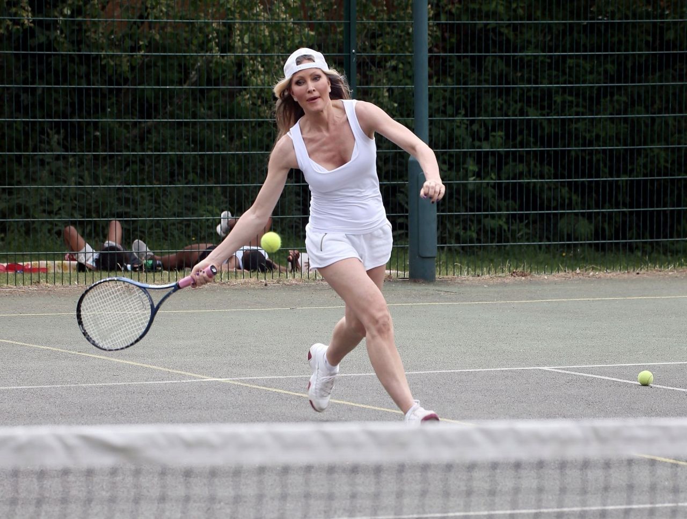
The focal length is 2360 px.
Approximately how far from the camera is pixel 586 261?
86.1ft

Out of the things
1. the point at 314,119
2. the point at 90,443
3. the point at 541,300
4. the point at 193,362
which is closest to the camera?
the point at 90,443

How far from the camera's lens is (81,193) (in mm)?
24203

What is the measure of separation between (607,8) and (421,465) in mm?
17087

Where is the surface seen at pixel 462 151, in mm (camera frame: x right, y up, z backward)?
(1285, 1161, -25344)

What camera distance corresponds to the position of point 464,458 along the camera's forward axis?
238 inches

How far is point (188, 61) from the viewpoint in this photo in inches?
961

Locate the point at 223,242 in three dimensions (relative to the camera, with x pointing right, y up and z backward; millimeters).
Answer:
(-551, 76, -10828)

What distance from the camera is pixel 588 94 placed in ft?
84.3

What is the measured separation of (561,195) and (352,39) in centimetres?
300

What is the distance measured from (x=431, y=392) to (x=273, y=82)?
470 inches

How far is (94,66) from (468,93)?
13.4 feet

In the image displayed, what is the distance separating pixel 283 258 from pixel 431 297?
319cm

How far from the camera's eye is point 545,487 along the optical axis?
8.93 metres

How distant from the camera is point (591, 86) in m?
25.3

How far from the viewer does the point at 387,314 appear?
1041cm

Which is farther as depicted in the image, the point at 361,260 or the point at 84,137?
the point at 84,137

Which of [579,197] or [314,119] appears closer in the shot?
[314,119]

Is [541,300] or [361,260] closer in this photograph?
[361,260]

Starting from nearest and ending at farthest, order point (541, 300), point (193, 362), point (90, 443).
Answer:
point (90, 443) < point (193, 362) < point (541, 300)

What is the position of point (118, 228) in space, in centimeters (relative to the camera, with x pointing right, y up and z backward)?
(-233, 32, -2437)

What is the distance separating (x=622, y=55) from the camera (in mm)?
25734

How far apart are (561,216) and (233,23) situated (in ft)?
13.8
